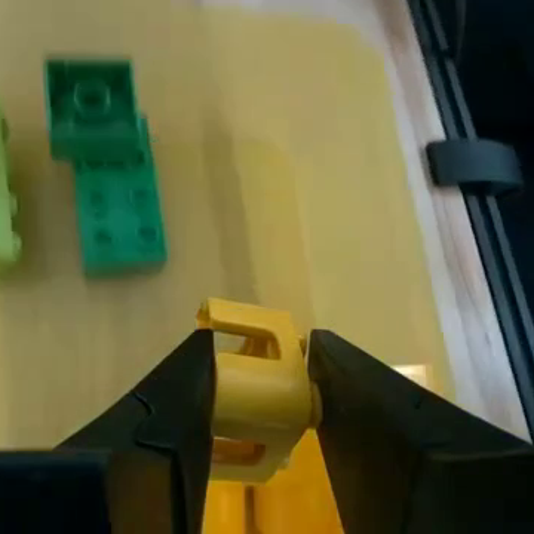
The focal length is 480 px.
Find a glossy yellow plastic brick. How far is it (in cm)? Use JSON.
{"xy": [249, 389], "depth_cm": 8.9}
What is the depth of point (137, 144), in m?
0.178
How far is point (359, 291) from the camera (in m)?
0.224
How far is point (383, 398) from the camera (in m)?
0.072
